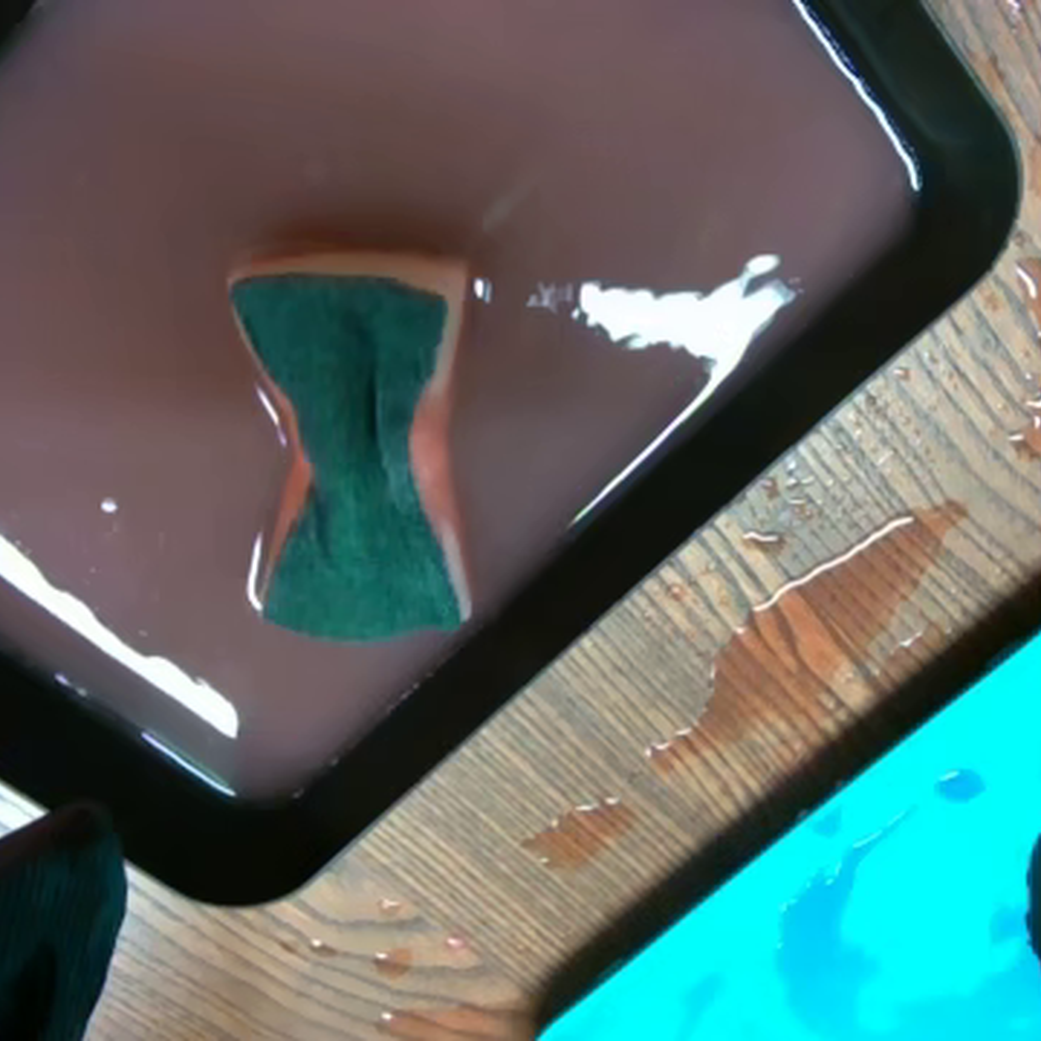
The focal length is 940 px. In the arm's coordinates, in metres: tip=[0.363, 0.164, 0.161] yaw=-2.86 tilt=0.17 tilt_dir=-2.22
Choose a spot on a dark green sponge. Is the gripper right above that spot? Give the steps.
Dark green sponge: pixel (339, 331)
Going straight down, the gripper lands at: (490, 441)
Error right in the image ≈ -0.034 m
Error up in the image ≈ 0.033 m
Image right, in the arm's axes = (cos(yaw), sin(yaw)) = (cos(-2.86), sin(-2.86)) = (-0.961, -0.278)
Image up, in the arm's axes = (-sin(yaw), cos(yaw)) = (0.278, -0.961)
Move = error right * image right + error up * image up = -0.034 * (-0.961, -0.278) + 0.033 * (0.278, -0.961) = (0.042, -0.022) m
New position = tip + move = (0.363, 0.164) + (0.042, -0.022) = (0.405, 0.142) m
Distance to move = sqrt(0.042^2 + (-0.022)^2) = 0.047 m
Lined up (within 0.02 m)? 0.047 >= 0.02, so no
